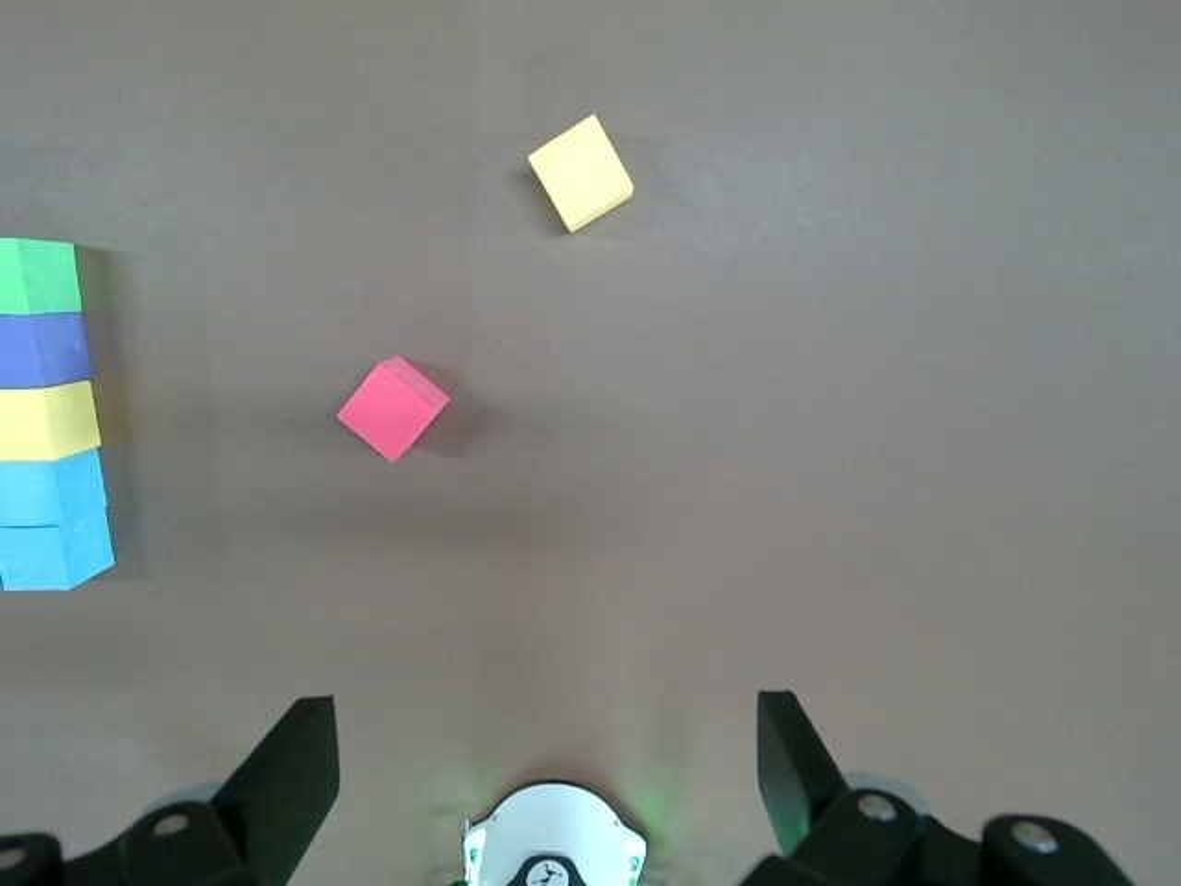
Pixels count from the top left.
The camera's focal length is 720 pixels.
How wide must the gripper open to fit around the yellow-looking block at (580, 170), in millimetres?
Something like 58mm.
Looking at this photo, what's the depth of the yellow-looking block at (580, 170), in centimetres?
The camera is 54.9cm from the yellow-looking block at (580, 170).
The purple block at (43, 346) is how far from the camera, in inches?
The camera is 23.4in from the purple block at (43, 346).
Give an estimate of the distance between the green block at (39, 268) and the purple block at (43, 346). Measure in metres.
approx 0.064m
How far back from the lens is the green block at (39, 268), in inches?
I'd estimate 23.1in.
